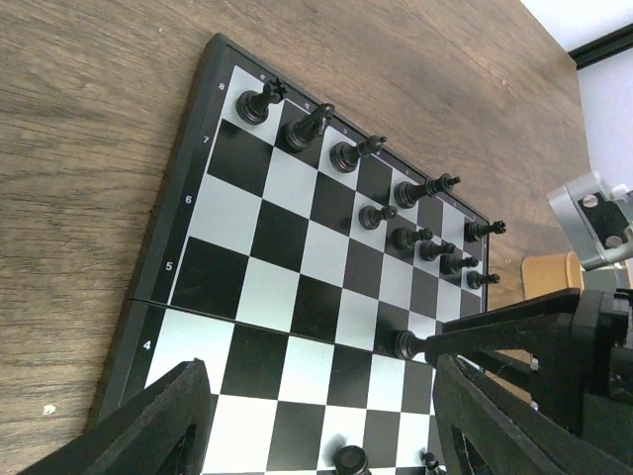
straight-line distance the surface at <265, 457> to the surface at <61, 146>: 16.5 centimeters
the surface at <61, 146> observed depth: 16.1 centimeters
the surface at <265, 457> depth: 18.1 centimeters
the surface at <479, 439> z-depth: 7.0 centimeters
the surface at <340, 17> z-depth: 29.2 centimeters
